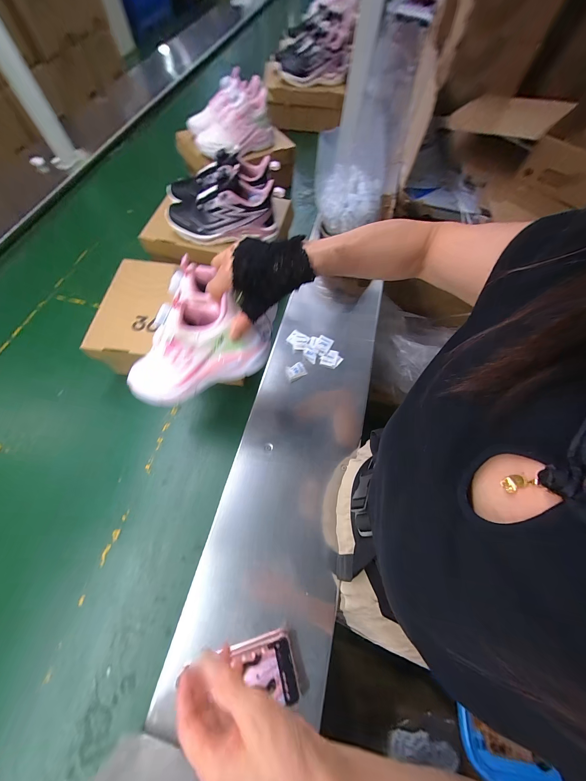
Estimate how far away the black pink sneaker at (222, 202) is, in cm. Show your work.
Edges: (167, 187), (277, 187)
Actual span across the line of sight ≈ 24.4 cm
Span in pixels = 277 - 167 = 110 px
Focal length ≈ 260 px
Distance from the camera = focal length × actual span / span in pixels = 260 × 24.4 / 110 = 57.7 cm
